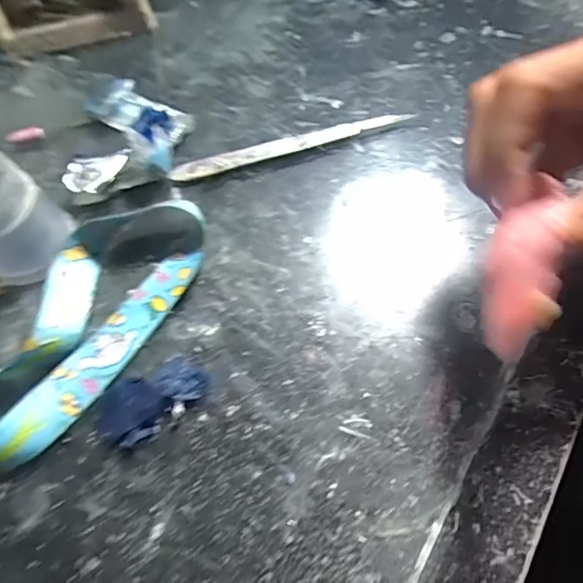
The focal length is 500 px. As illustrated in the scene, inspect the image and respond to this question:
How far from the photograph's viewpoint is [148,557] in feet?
0.612

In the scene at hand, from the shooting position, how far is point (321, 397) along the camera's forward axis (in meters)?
0.210

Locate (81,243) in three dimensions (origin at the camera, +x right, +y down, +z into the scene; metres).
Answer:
(-0.099, -0.023, 0.237)

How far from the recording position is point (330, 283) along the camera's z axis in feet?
0.772

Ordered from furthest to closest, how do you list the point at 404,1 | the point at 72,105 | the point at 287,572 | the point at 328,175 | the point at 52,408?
the point at 404,1 → the point at 72,105 → the point at 328,175 → the point at 52,408 → the point at 287,572

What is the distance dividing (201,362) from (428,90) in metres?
0.194

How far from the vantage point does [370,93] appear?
0.937 ft

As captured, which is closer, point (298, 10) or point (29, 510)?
point (29, 510)

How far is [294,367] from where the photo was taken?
21.7cm

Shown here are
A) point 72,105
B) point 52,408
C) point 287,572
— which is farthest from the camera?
point 72,105

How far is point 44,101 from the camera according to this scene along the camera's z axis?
0.296 meters

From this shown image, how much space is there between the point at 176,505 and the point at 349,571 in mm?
69

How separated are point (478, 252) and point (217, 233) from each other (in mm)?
125

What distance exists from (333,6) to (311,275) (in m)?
0.195

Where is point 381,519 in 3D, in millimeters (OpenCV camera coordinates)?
(34, 86, 190)

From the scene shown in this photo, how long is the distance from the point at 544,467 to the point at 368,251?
4.59 inches

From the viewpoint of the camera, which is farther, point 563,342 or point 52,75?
point 52,75

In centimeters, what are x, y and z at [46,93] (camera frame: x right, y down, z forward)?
(-14.7, -11.9, 30.1)

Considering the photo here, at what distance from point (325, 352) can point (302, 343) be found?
11 millimetres

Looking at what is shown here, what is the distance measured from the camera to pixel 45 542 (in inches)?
7.51

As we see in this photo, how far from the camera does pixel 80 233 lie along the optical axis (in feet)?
0.778

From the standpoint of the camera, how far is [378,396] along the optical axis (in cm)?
20.8

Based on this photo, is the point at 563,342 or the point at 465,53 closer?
the point at 563,342
